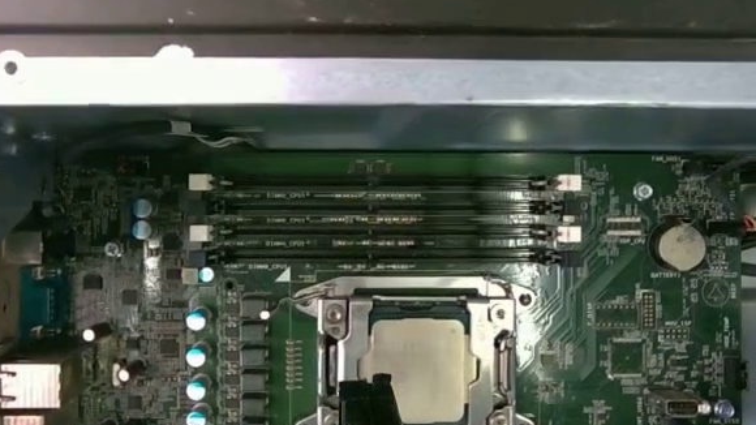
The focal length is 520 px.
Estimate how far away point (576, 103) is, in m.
0.073
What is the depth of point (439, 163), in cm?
22.0
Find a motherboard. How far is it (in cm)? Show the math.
Pixel: (542, 299)
Edges: (22, 326), (739, 328)
Size in pixels = sqrt((739 - 22)^2 + (328 - 326)^2) = 717 px
Physical size: about 30.4 cm
Depth = focal length * physical size / size in pixels = 520 * 30.4 / 717 = 22.0 cm
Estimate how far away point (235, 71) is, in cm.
7.2
